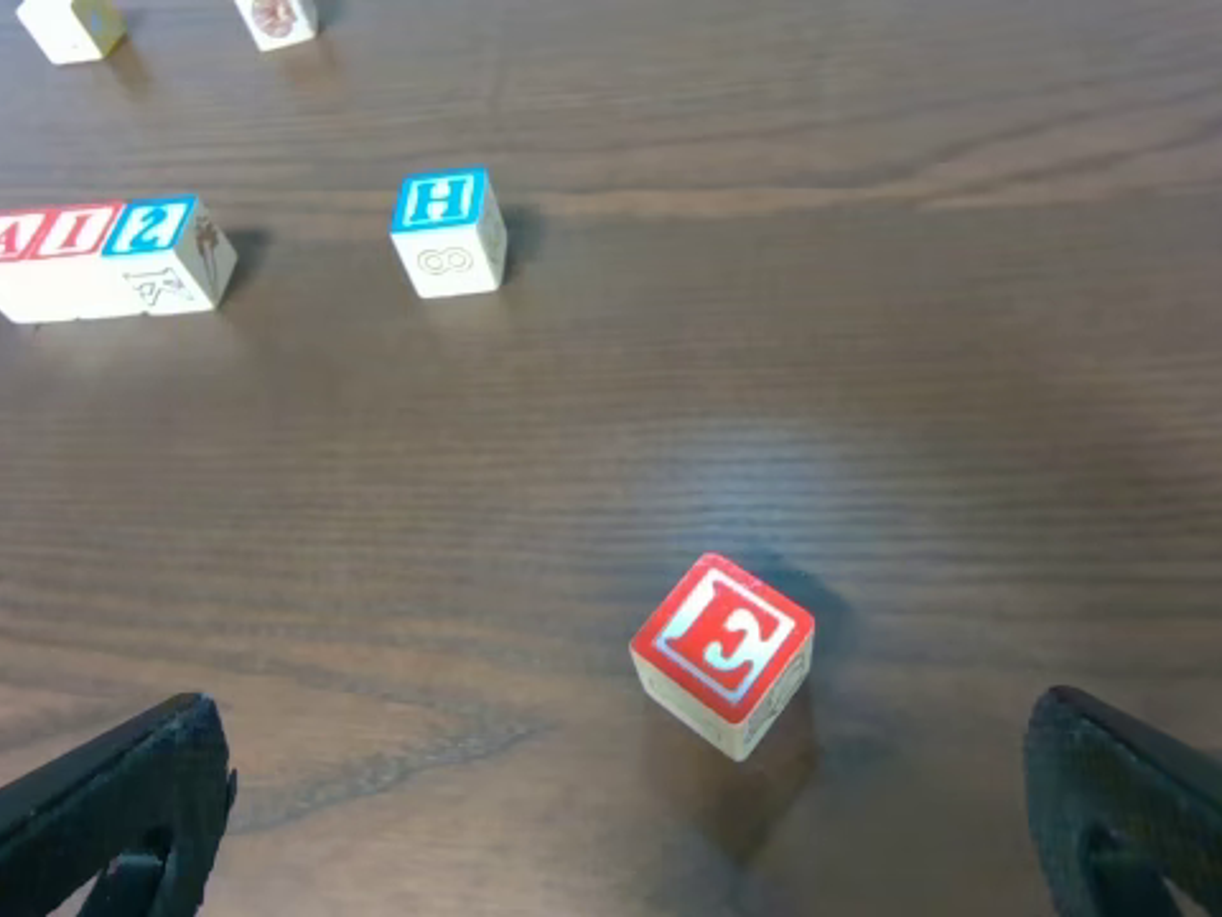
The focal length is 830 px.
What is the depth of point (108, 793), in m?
0.077
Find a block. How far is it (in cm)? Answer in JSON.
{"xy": [449, 233], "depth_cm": 27.1}
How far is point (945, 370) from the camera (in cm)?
24.5
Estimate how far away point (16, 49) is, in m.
0.462
